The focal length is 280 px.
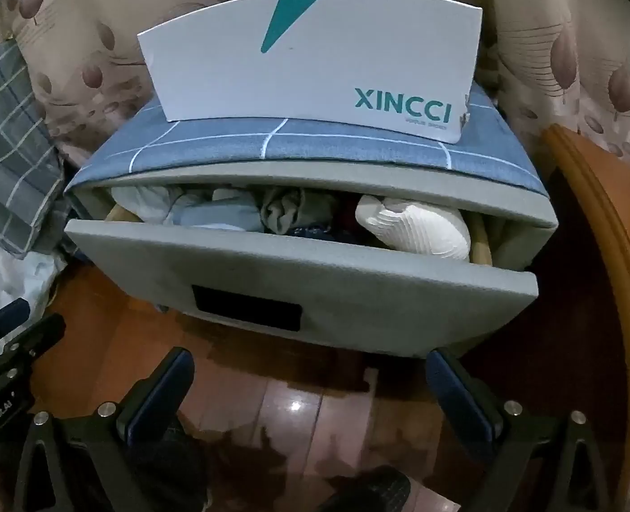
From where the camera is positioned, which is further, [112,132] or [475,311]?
[112,132]

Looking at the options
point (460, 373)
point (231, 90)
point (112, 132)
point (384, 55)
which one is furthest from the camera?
point (112, 132)

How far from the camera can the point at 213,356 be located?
551 mm

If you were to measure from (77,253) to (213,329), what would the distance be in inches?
24.01

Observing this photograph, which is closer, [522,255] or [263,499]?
[522,255]

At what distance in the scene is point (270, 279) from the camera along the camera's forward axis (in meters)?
0.187

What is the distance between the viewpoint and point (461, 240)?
0.181 m

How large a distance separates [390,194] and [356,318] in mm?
97

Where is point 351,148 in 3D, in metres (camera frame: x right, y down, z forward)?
(0.025, -0.072, 0.176)

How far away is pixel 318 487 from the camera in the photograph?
1.261ft

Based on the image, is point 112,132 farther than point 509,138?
Yes

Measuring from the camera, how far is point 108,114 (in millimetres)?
504

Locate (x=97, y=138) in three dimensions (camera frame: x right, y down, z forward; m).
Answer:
(-0.613, -0.346, 0.554)

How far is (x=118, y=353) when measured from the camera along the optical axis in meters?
0.551

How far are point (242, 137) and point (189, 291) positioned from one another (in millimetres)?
148

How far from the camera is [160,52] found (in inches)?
7.03

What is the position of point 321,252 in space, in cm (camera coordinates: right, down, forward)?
(0.4, -0.2, 16.4)

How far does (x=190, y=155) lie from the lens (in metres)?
0.192

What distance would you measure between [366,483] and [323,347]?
294 millimetres

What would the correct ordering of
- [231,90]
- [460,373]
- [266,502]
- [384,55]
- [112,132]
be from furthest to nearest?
[112,132], [266,502], [231,90], [384,55], [460,373]

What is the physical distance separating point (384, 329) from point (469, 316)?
72mm

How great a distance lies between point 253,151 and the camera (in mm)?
183

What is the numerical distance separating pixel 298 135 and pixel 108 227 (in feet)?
0.613
